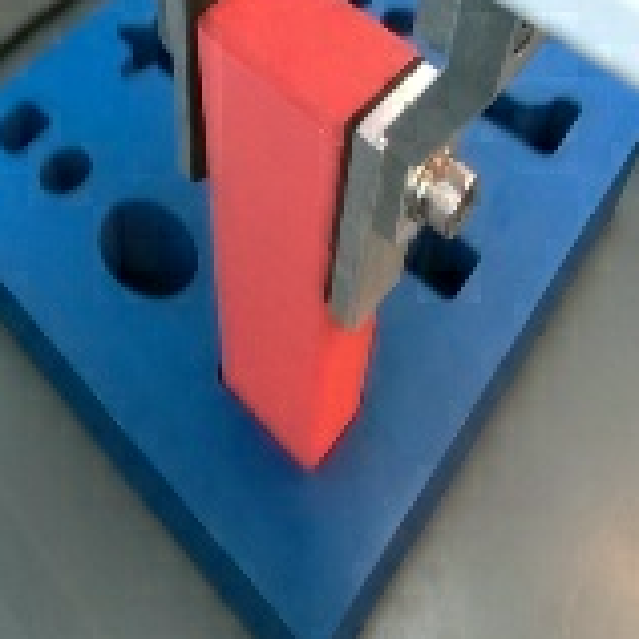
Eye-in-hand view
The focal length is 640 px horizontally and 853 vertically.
### For this image, determine the depth of the spot at <22, 301>. Report lengths in cm.
roughly 22.3 cm

### For this image, determine the depth of the spot at <42, 361>. Report lengths in cm.
roughly 25.1 cm

### For this image, determine the depth of the spot at <184, 90>. Report lengths in cm.
roughly 14.5 cm

### For this image, determine the depth of the spot at <499, 548>. Report lengths in cm.
roughly 24.0 cm

